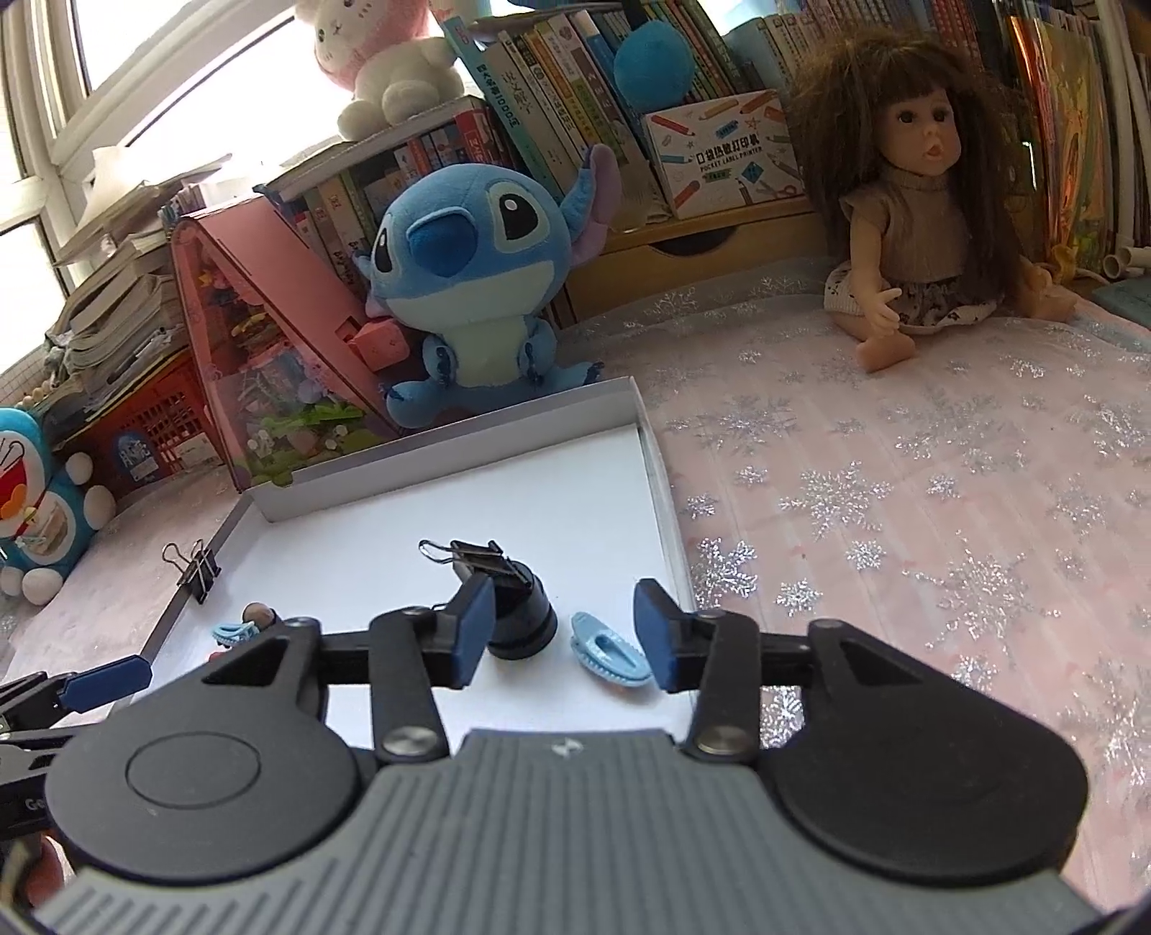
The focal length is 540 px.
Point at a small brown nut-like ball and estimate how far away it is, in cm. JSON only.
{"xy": [253, 615], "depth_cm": 25.2}
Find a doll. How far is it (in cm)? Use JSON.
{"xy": [901, 137], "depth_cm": 25.9}
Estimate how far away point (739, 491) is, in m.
0.255
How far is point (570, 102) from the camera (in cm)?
41.3
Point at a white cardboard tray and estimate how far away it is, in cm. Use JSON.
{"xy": [561, 478], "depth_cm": 30.5}
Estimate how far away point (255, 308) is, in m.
0.360
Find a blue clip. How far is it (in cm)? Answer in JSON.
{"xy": [605, 654], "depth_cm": 18.9}
